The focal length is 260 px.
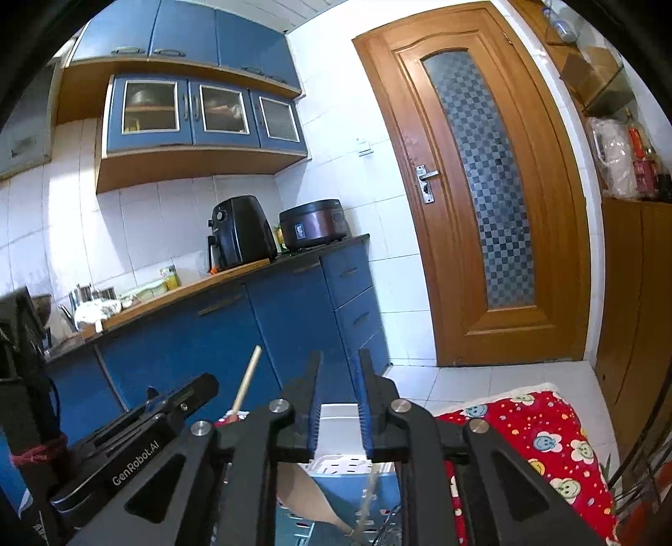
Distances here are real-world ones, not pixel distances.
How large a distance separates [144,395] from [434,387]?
1.23 meters

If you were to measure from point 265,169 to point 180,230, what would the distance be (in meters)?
0.63

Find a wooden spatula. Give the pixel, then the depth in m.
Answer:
(311, 500), 0.118 m

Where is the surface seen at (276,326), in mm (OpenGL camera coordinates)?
(-196, -115, -821)

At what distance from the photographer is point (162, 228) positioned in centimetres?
93.9

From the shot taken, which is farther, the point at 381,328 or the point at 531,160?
the point at 381,328

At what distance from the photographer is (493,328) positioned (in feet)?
3.60

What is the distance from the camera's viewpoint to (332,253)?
1100mm

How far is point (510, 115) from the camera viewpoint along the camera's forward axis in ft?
2.42

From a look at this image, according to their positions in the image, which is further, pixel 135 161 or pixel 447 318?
pixel 447 318

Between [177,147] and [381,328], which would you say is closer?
[177,147]

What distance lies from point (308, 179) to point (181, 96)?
878 millimetres

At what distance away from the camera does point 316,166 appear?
135.4 cm

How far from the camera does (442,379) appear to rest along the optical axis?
122.2 centimetres

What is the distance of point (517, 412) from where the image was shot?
24.4cm

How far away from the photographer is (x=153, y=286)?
817 mm

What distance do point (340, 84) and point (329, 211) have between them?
2.585 feet

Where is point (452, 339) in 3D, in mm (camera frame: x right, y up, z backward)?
(599, -251, -1233)
